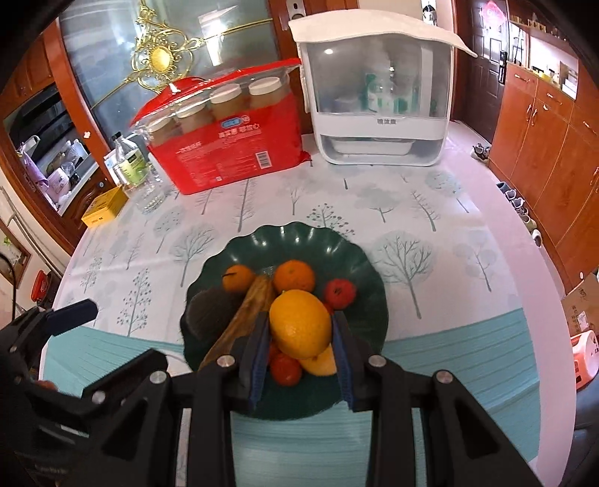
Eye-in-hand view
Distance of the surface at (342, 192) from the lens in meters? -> 0.368
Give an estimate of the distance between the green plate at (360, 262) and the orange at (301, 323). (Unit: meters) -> 0.169
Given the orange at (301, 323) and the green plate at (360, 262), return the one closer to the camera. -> orange
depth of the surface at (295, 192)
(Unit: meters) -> 0.386
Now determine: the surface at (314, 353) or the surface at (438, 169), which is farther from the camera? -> surface at (438, 169)
